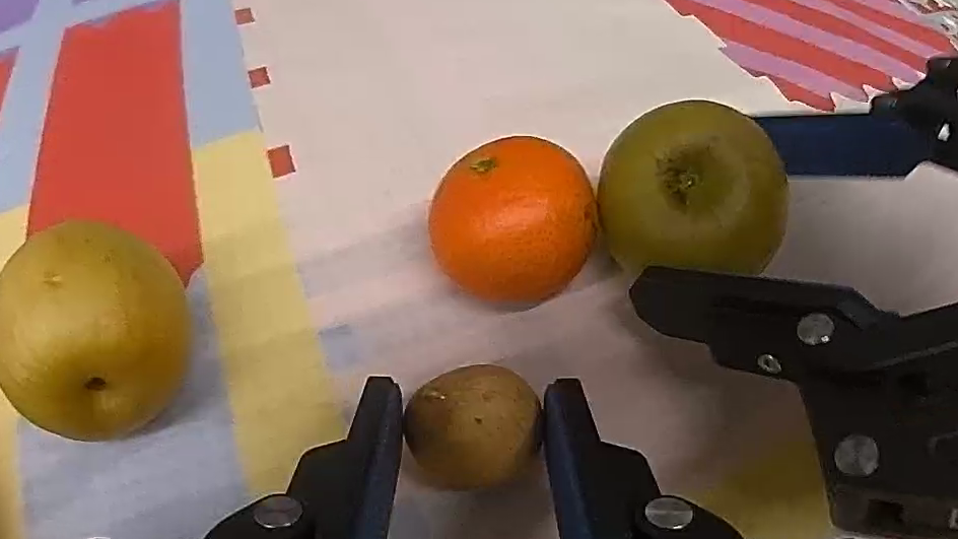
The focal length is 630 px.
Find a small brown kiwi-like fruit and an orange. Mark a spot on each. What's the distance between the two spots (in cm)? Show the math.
Small brown kiwi-like fruit: at (470, 420), depth ≈ 11.1 cm
Orange: at (516, 210), depth ≈ 13.6 cm
Difference in the image plane ≈ 4.1 cm
Depth difference = 13.6 - 11.1 = 2.5 cm
Distance = √(difference in the image plane² + depth difference²) = √(4.1² + 2.5²) = 4.8 cm
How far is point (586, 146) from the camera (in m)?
0.200
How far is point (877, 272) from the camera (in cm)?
17.2
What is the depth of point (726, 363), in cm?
11.5
